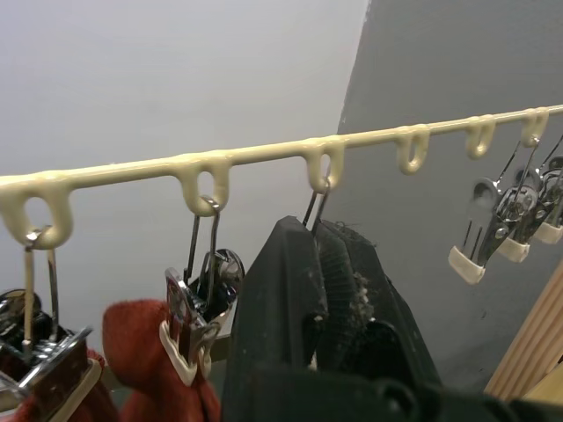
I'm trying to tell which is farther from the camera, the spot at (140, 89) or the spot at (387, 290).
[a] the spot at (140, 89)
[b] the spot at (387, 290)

a

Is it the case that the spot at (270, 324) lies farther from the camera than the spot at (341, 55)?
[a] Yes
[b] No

b

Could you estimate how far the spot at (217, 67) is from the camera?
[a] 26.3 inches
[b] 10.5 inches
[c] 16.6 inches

a

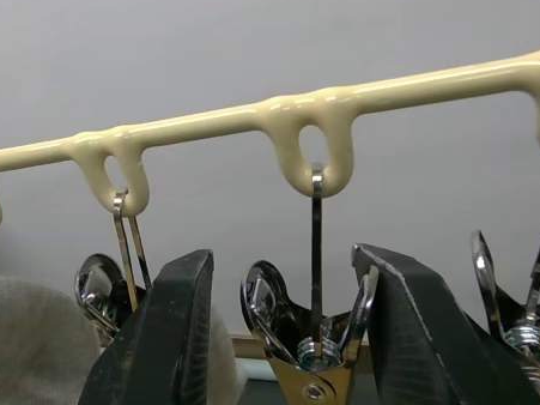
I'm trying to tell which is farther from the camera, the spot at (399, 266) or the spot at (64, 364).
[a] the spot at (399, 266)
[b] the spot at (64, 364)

b

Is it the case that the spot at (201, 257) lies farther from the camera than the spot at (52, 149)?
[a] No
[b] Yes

a

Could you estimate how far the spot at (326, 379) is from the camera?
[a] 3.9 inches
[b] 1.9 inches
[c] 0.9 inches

a

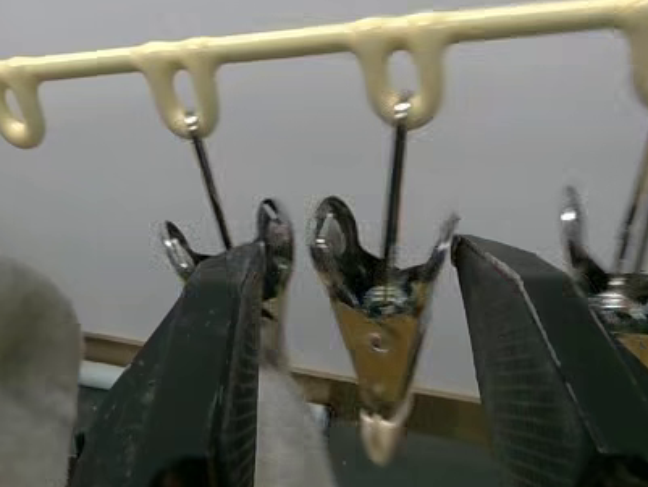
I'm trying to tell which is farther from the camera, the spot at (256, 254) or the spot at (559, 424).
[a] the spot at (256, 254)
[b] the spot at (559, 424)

a

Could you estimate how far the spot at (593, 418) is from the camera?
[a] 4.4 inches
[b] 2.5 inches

b

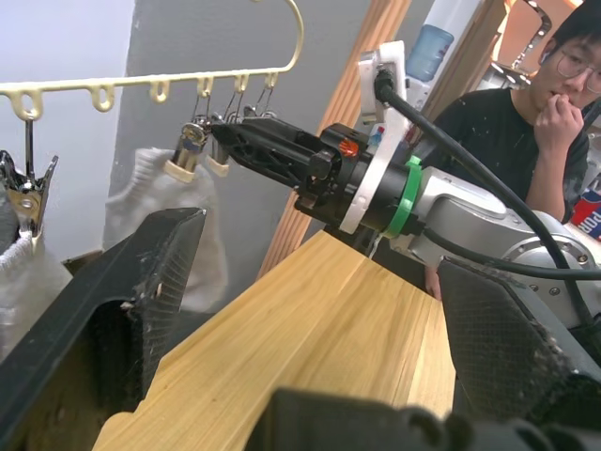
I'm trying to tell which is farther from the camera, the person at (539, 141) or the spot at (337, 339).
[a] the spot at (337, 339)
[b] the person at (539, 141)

b

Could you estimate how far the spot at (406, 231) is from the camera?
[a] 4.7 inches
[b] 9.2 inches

b

